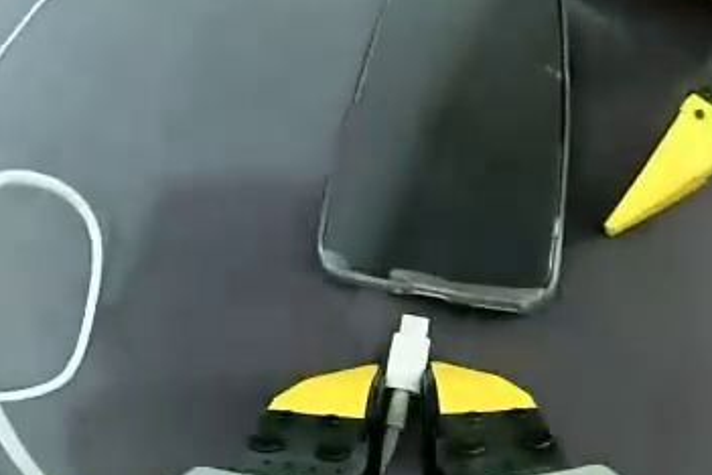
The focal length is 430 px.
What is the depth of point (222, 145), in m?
0.157
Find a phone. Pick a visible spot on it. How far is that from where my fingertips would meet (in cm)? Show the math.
Where the fingertips would meet: pixel (386, 341), depth ~ 12.4 cm
Phone: pixel (449, 183), depth ~ 13.7 cm
Ahead = object depth - fingertip depth = 13.7 - 12.4 = 1.3 cm
Right of the fingertips ~ 2.0 cm
Down from the fingertips ~ -4.8 cm
Distance = sqrt(ahead**2 + right**2 + down**2) = sqrt(1.3**2 + 2.0**2 + (-4.8)**2) = 5.4 cm
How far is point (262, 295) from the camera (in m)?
0.131
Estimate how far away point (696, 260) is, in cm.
12.3
